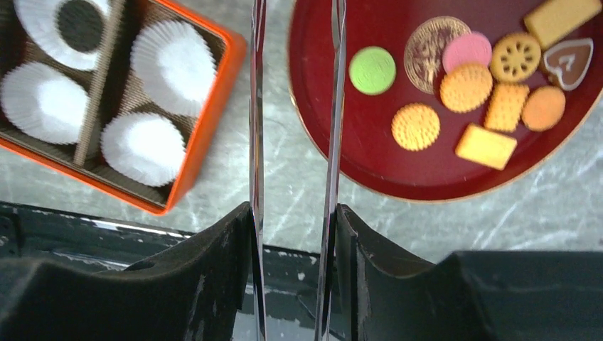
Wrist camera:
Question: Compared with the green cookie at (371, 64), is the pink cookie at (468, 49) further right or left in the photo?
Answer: right

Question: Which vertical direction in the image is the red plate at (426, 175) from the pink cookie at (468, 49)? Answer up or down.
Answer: down

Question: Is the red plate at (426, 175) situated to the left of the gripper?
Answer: no

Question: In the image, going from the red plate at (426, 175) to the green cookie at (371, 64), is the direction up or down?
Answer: up

